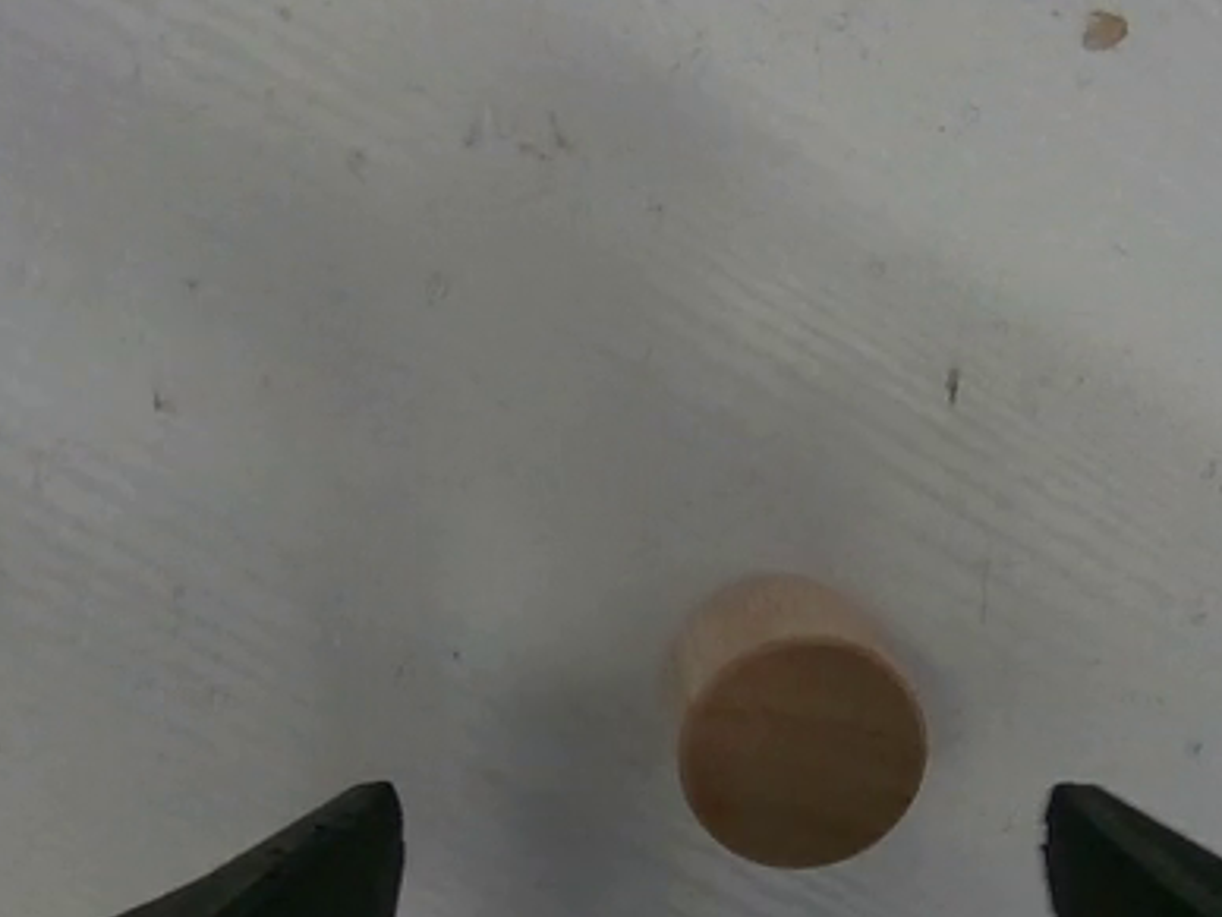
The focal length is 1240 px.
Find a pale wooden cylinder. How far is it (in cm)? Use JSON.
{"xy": [798, 710], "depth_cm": 14.1}
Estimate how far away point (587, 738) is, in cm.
16.7
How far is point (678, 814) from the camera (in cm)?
17.2
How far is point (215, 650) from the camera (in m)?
0.158
